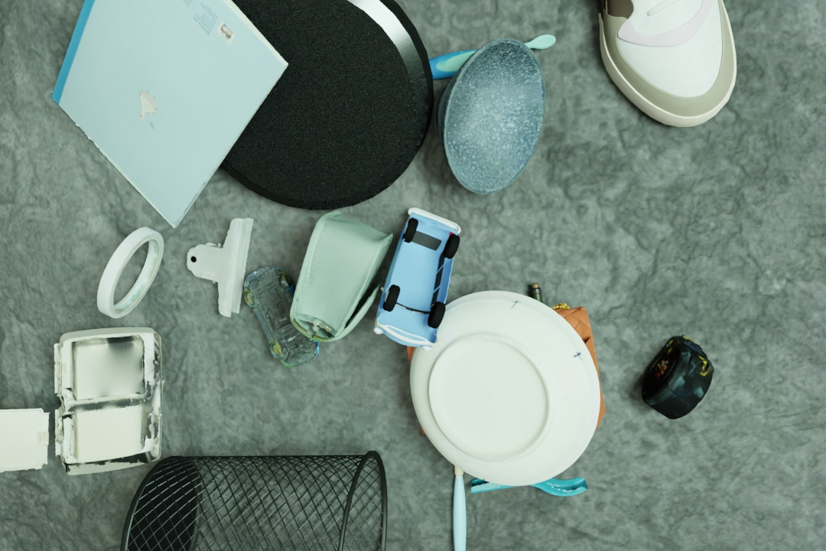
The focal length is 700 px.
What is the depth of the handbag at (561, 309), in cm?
67.1
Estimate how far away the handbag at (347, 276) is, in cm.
65.4
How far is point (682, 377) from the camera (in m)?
0.649
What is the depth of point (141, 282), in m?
0.677
